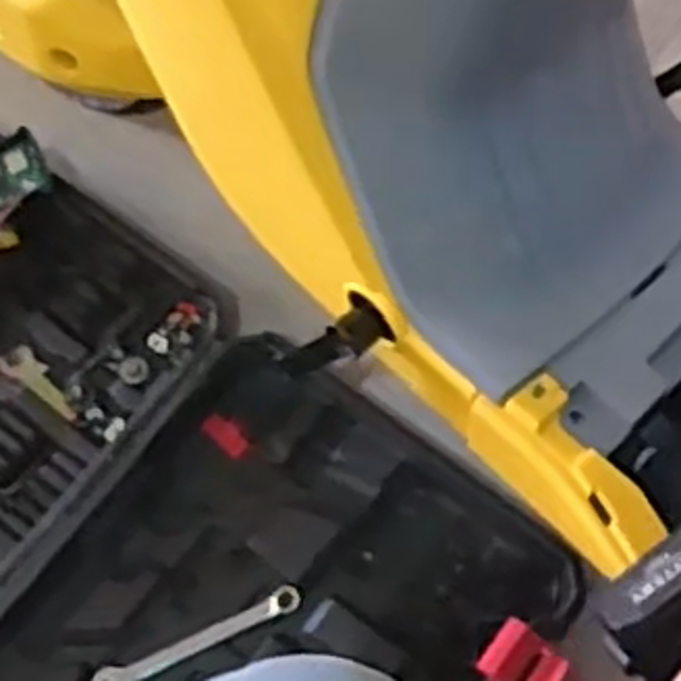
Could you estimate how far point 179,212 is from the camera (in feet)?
3.398

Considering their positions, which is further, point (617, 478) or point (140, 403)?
point (140, 403)

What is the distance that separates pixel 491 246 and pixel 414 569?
0.326m

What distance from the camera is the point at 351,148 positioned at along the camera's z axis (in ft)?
2.103

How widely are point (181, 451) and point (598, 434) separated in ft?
1.198

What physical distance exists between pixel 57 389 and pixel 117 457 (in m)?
0.082

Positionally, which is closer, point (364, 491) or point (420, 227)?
point (420, 227)

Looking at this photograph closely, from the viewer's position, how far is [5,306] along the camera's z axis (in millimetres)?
993

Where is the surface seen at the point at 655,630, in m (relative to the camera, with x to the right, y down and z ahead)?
(0.100, 0.092, 0.403)

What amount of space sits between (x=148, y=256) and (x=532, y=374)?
411 millimetres

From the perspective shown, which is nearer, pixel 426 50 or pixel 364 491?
pixel 426 50

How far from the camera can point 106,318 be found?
0.985 m

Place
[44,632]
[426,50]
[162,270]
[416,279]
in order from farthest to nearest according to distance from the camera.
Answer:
[162,270] > [44,632] > [416,279] > [426,50]

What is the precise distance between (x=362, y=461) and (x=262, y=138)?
286 mm

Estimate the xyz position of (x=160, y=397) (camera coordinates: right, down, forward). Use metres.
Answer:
(-0.131, 0.042, 0.949)

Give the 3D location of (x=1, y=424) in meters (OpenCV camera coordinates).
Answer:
(-0.249, 0.061, 0.960)

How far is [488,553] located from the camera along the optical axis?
917 mm

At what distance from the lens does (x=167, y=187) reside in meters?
1.035

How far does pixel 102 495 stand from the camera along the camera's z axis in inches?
36.22

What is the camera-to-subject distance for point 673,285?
726 mm

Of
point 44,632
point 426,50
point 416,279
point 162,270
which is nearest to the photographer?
point 426,50

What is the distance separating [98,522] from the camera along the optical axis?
0.916m

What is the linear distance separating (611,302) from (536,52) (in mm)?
154
